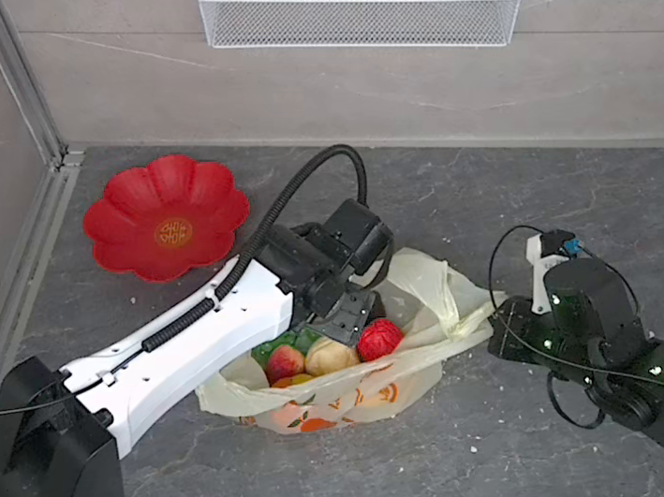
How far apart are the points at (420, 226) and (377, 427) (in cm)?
34.8
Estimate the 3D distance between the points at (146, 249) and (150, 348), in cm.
61.0
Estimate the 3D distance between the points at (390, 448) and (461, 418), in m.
0.10
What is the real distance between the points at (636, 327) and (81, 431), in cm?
47.1
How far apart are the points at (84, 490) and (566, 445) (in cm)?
65.4
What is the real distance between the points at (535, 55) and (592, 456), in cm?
62.0
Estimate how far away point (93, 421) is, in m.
0.44
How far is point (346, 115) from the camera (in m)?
1.20
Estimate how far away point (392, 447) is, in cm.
88.6
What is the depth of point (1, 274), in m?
1.10
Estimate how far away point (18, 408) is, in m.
0.45
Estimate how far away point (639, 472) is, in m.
0.87
